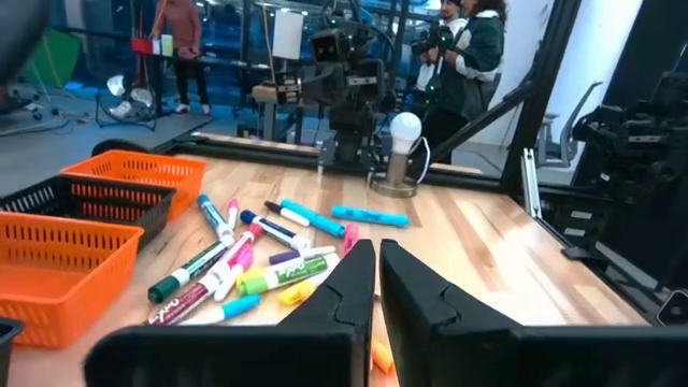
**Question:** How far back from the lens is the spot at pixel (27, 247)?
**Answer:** around 347 mm

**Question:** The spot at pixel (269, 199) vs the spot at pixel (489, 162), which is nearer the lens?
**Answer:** the spot at pixel (269, 199)

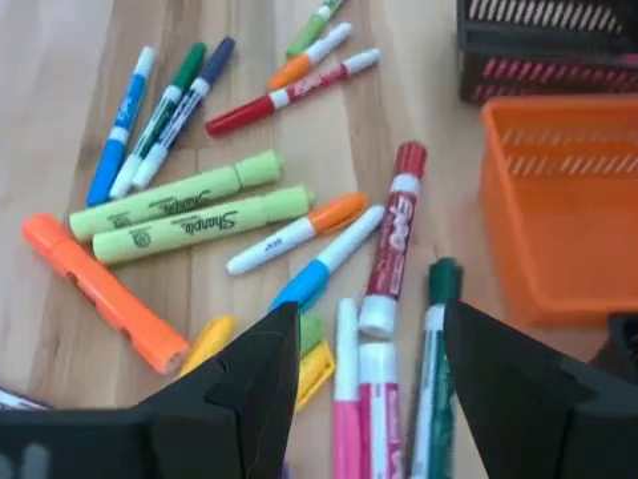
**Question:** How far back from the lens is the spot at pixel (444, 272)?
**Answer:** around 218 mm

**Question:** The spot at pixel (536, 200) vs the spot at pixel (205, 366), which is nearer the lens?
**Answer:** the spot at pixel (205, 366)

